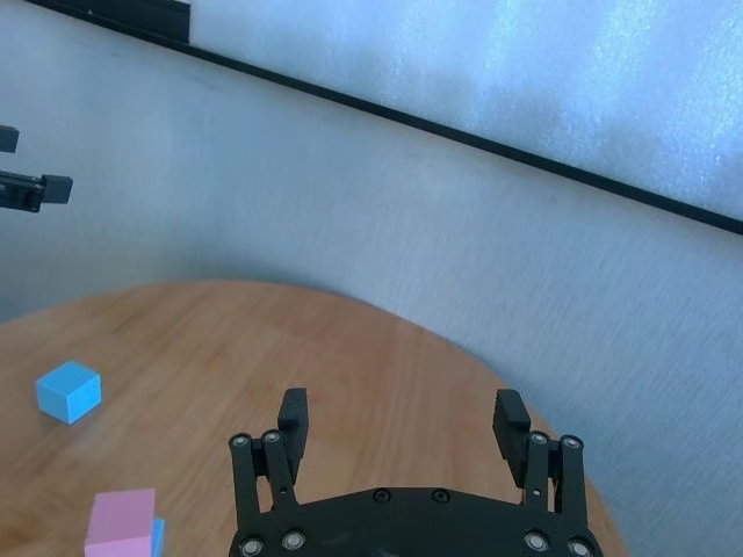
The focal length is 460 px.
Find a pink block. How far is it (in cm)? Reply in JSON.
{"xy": [122, 515], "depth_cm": 24.3}
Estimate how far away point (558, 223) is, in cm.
48.0
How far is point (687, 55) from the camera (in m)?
0.371
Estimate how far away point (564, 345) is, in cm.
52.2
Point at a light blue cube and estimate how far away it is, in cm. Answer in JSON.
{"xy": [67, 391], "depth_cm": 34.2}
